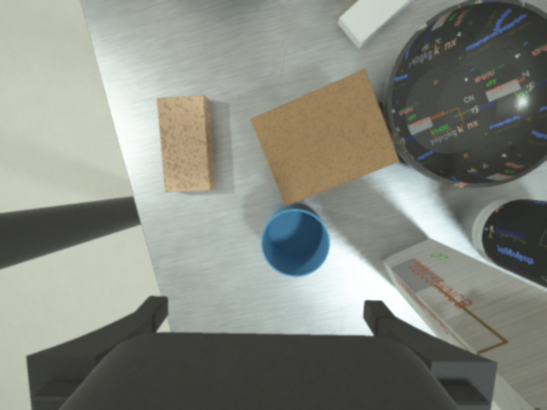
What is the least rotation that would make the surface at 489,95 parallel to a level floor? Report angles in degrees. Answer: 0 deg
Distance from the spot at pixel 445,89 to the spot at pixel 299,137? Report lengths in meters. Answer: 0.159 metres
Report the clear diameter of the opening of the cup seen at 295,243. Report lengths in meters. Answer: 0.054 metres
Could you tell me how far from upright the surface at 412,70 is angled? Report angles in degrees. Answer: 50 deg
